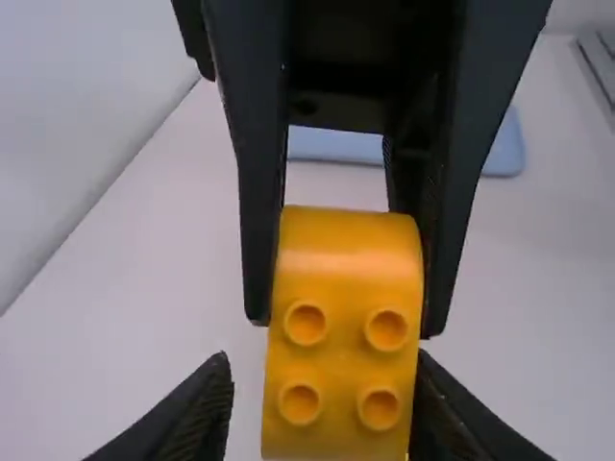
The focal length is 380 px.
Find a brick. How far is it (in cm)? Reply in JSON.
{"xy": [343, 331], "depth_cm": 7.6}
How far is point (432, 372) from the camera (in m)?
0.078
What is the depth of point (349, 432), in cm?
7.9
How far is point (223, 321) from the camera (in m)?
0.364
